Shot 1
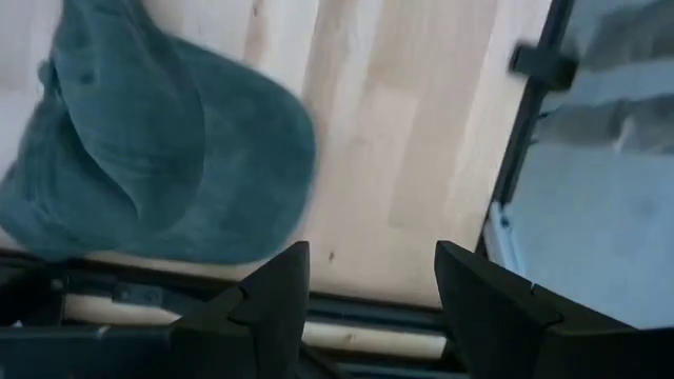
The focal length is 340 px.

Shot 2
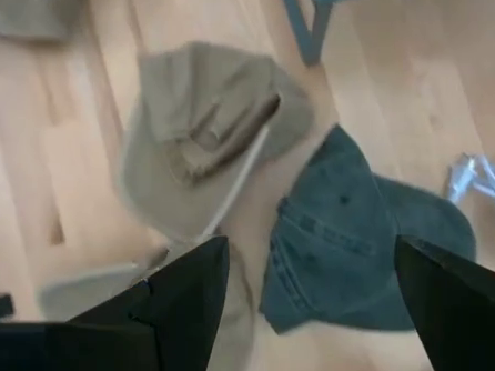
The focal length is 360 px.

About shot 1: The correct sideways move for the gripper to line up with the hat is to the left.
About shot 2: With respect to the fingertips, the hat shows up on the right side of the frame.
